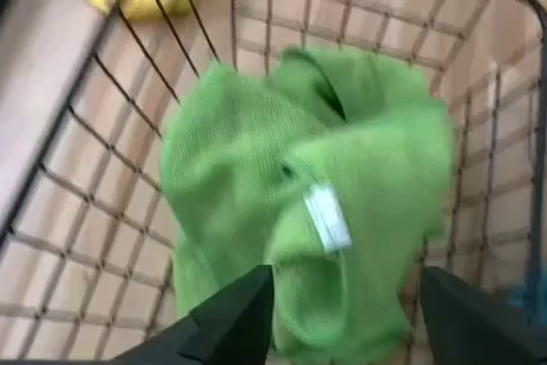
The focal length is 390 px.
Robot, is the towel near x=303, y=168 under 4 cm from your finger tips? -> No
